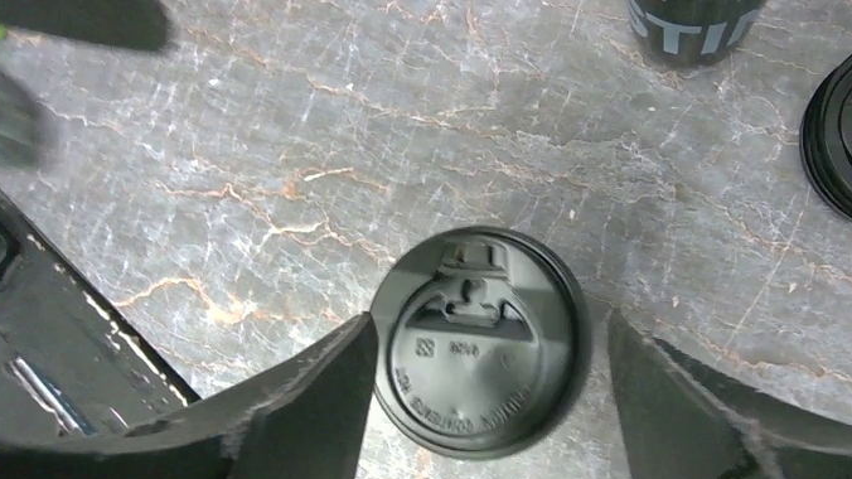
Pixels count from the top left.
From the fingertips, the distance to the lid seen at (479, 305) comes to 6cm.
